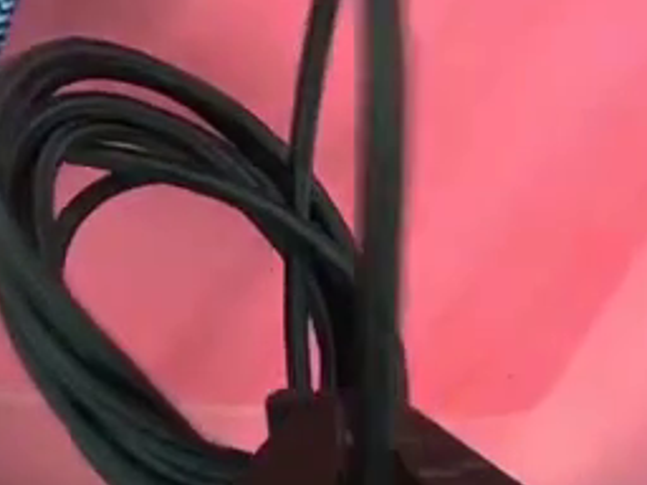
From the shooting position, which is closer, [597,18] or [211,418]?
[597,18]

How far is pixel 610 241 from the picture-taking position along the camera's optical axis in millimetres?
218

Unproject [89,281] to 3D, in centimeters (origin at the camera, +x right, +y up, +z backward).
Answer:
(-5.2, -0.9, -18.0)

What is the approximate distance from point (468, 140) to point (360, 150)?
33mm

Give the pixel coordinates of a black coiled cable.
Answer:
(127, 304)

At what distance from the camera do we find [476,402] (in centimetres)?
24.1

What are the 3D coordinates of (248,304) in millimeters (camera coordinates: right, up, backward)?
(-18, -15, -196)

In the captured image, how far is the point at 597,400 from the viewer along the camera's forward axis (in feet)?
0.755

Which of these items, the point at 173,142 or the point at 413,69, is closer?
the point at 173,142

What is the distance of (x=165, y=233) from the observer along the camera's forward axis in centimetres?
17.8

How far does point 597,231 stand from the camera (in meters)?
0.215

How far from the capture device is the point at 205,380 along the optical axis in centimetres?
20.6

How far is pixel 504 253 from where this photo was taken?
21.1 cm

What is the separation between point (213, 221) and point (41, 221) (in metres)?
0.054

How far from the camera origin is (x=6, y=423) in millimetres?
185

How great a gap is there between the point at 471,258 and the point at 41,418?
113 mm

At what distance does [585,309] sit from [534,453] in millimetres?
45
